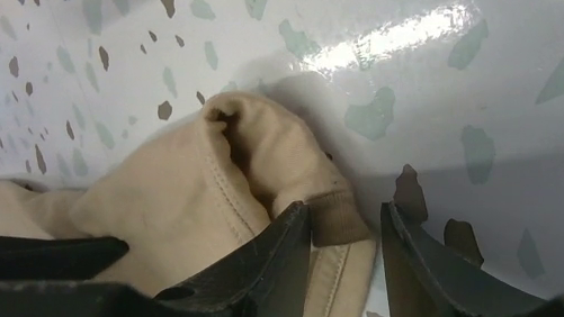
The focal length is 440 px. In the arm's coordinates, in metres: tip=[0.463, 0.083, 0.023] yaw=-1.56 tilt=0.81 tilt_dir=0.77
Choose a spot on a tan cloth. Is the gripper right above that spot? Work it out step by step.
Tan cloth: pixel (241, 147)
Where the gripper would land: (346, 209)
Error right in the picture ≈ -0.045 m
Error up in the picture ≈ 0.015 m
Picture right, in the arm's axes = (cos(yaw), sin(yaw)) = (cos(-1.56), sin(-1.56)) = (0.011, -1.000)
Picture up, in the arm's axes = (-sin(yaw), cos(yaw)) = (1.000, 0.011)
Move = error right × picture right + error up × picture up = -0.045 × (0.011, -1.000) + 0.015 × (1.000, 0.011) = (0.015, 0.045) m
Target = tip + move = (0.463, 0.083) + (0.015, 0.045) = (0.478, 0.128) m
Length of the move = √(0.015² + 0.045²) = 0.047 m
Lined up (within 0.02 m)? 0.047 ≥ 0.02, so no
